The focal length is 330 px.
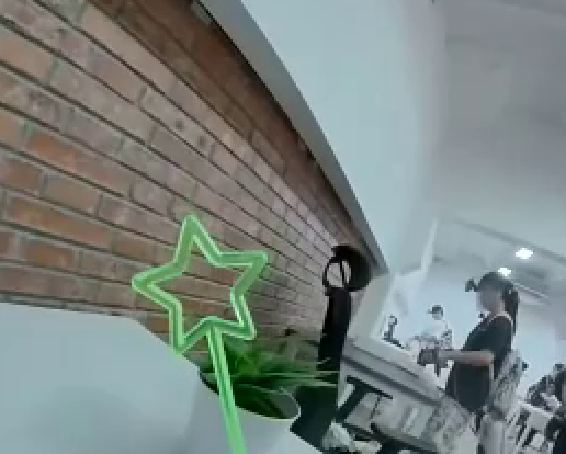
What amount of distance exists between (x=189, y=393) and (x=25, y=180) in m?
0.450

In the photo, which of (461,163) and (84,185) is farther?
(461,163)

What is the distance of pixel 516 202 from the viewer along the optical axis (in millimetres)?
2741

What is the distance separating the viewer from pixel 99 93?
1.839ft

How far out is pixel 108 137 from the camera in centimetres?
59.9

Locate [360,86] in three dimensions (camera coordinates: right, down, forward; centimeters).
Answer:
(28.4, -51.4, 121.5)

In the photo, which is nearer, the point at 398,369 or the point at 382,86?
the point at 382,86

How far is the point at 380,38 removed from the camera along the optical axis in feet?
4.152

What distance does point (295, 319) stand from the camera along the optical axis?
1.701 meters

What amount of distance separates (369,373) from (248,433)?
1.393 m

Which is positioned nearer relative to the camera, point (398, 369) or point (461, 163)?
point (398, 369)

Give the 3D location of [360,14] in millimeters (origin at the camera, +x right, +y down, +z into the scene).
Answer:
(266, -716, 1071)

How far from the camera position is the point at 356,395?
4.833 feet

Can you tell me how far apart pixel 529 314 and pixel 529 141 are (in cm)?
422.0

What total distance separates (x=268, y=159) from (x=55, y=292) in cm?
75.3

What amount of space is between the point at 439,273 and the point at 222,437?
7097mm

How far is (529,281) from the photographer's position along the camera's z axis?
553.9 centimetres

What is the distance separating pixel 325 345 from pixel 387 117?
109.1cm

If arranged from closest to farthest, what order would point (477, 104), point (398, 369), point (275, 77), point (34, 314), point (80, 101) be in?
point (34, 314) < point (80, 101) < point (275, 77) < point (398, 369) < point (477, 104)

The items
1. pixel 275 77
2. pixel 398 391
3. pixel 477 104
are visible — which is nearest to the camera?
pixel 275 77

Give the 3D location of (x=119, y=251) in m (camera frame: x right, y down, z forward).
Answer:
(-0.356, 0.043, 0.675)

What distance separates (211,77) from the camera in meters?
0.794

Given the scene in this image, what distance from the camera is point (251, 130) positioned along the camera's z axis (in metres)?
0.978
